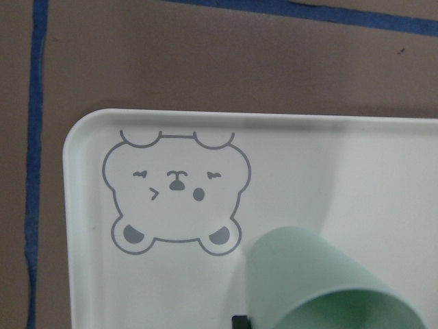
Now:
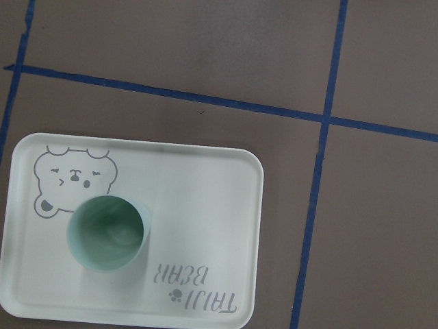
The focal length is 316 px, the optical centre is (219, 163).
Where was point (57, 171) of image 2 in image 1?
[144, 174]
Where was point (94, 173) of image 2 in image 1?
[210, 174]
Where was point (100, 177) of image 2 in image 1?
[222, 182]
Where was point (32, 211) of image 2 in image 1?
[110, 244]
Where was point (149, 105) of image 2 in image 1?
[303, 41]
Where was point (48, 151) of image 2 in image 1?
[124, 141]
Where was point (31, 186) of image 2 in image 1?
[103, 204]
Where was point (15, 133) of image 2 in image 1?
[57, 110]
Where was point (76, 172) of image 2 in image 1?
[178, 175]
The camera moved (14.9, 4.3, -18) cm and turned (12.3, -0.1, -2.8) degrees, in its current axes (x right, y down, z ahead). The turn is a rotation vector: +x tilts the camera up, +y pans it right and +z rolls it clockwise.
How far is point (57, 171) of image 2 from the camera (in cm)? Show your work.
In image 1: (144, 174)
Lens distortion: small
Corrected for the turn = (144, 174) rotated by (-12.3, 0.1, 2.8) degrees = (140, 240)
Parallax in x = 140 - 57 = 83 px
Pixels from centre = 140 - 219 = -79 px
Depth = (focal length · move right - pixels from centre · move ahead) / parallax = (316 · 14.9 - (-79) · (-18)) / 83 = (4708.4 - 1422) / 83 = 3286.4 / 83 = 39.6 cm
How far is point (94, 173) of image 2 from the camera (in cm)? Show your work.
In image 1: (210, 174)
Lens distortion: small
Corrected for the turn = (210, 174) rotated by (-12.3, 0.1, 2.8) degrees = (208, 243)
Parallax in x = 208 - 94 = 114 px
Pixels from centre = 208 - 219 = -11 px
Depth = (focal length · move right - pixels from centre · move ahead) / parallax = (316 · 14.9 - (-11) · (-18)) / 114 = (4708.4 - 198) / 114 = 4510.4 / 114 = 39.6 cm
